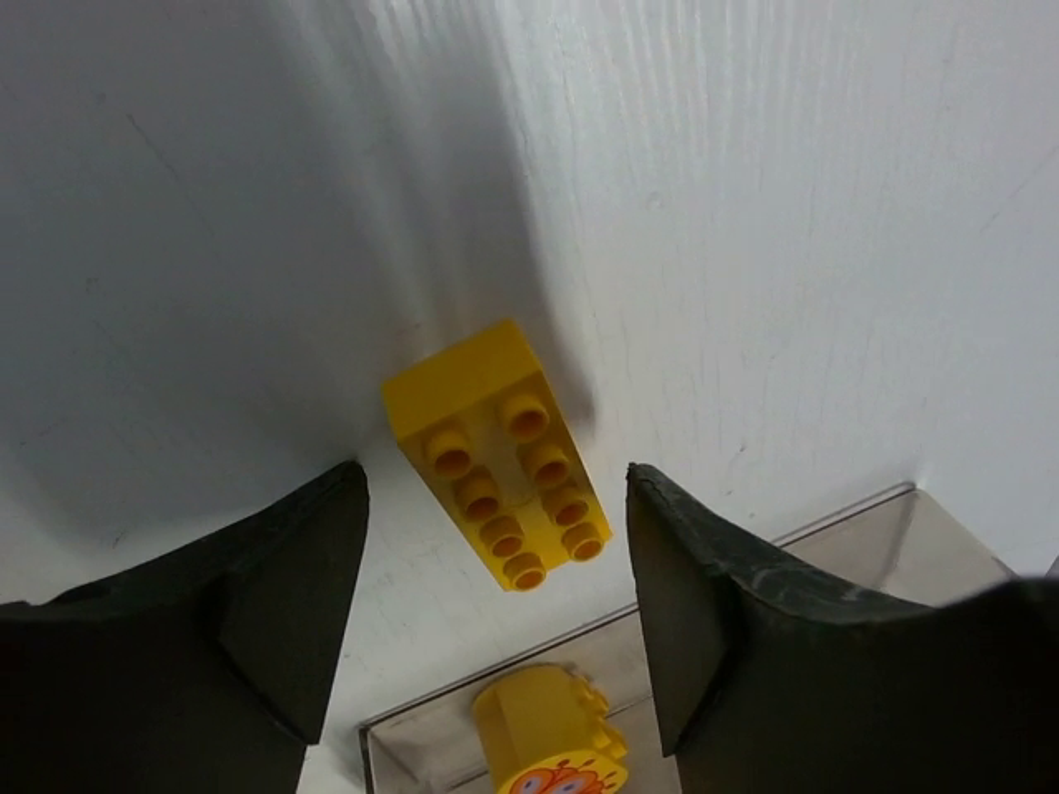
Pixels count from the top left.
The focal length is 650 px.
In camera coordinates, the orange lego at pixel (475, 420) has a depth of 12.7 cm.
The estimated width of the orange lego at pixel (475, 420) is 3.1 cm.
